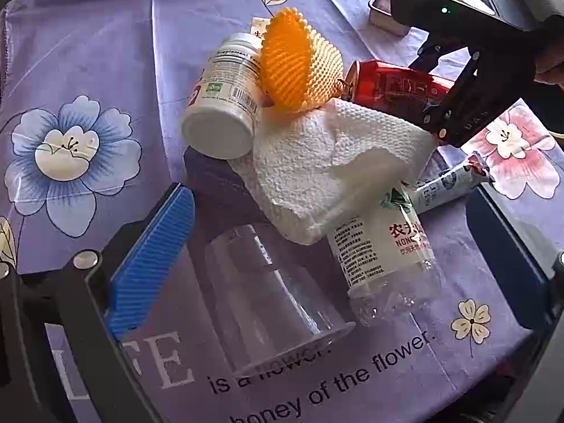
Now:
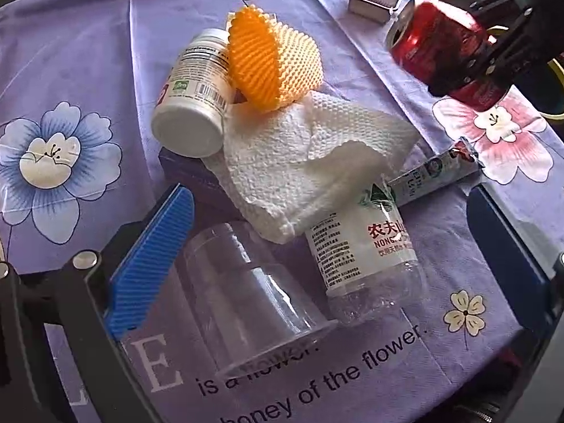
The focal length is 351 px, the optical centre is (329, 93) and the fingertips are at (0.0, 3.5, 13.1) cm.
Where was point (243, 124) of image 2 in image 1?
[271, 128]
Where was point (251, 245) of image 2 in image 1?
[273, 247]
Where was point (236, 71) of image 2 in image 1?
[267, 75]
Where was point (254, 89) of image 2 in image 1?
[283, 94]
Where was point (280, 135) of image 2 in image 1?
[305, 140]
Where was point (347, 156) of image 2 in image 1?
[369, 162]
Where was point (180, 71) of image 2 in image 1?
[213, 74]
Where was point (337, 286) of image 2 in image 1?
[360, 284]
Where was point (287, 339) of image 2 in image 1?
[306, 340]
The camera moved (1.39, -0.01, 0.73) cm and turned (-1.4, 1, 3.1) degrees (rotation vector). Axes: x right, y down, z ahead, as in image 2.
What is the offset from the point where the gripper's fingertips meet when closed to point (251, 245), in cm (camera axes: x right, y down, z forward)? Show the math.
In image 1: (273, 247)
Lens distortion: too large to triangulate
Depth by eye ≈ 18.9 cm
Right of the camera ≈ -4.6 cm
Down from the camera ≈ 9.0 cm
Offset = (right, down, depth) - fingertips = (-4.6, 9.0, 18.9) - (0.0, 3.5, 13.1) = (-4.6, 5.5, 5.8) cm
Between the fingers? no
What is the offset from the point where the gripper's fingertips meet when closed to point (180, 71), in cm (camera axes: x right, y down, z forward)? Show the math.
In image 1: (213, 74)
Lens distortion: too large to triangulate
Depth by eye ≈ 20.1 cm
Right of the camera ≈ -9.1 cm
Down from the camera ≈ -1.3 cm
Offset = (right, down, depth) - fingertips = (-9.1, -1.3, 20.1) - (0.0, 3.5, 13.1) = (-9.1, -4.8, 7.0) cm
Between the fingers? no
